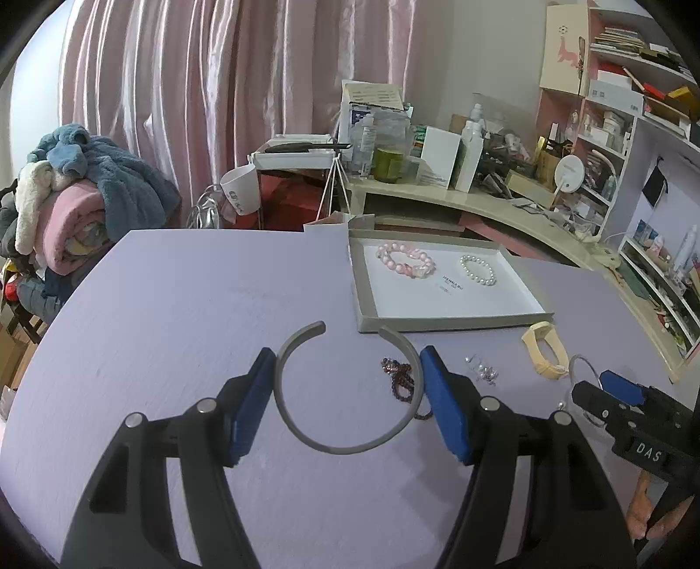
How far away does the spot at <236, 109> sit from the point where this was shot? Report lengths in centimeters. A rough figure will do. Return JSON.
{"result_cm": 75}

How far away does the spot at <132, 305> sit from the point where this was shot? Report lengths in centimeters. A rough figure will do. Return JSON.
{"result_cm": 28}

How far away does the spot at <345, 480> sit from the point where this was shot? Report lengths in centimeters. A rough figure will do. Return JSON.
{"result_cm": 17}

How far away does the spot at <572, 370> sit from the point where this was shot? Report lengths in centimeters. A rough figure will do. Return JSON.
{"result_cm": 26}

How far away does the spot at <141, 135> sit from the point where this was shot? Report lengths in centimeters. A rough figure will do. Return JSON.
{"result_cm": 75}

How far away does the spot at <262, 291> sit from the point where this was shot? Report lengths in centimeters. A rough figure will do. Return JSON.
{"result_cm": 33}

